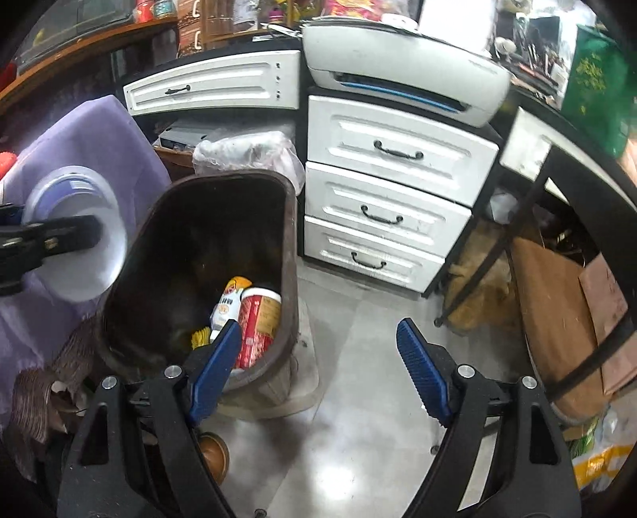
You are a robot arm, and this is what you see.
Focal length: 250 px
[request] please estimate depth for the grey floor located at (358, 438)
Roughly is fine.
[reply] ~53 centimetres
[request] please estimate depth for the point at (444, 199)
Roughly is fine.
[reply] ~52 centimetres
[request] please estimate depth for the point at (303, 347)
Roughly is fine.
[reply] ~47 centimetres
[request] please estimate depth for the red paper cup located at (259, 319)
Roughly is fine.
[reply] ~38 centimetres
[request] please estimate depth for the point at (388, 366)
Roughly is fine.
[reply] ~67 centimetres
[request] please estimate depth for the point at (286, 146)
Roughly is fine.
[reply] ~56 centimetres
